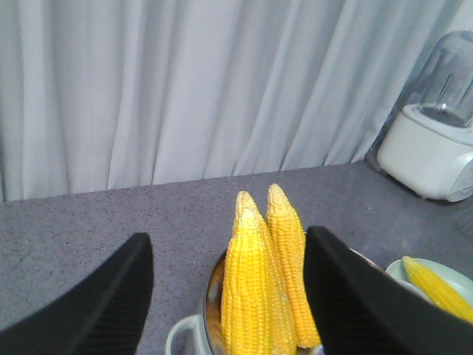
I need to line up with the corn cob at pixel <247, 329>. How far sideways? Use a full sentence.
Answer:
Laterally, the corn cob at pixel <247, 329> lies away from the gripper tips by 0.8 inches right.
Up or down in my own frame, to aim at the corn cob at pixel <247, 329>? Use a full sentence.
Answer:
Going by the hand-eye camera, the hand must shift toward the corn cob at pixel <247, 329> down.
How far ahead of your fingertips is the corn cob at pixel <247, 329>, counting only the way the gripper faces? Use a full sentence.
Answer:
Along the gripper's pointing direction, the corn cob at pixel <247, 329> lies ahead of the fingertips by 6.3 inches.
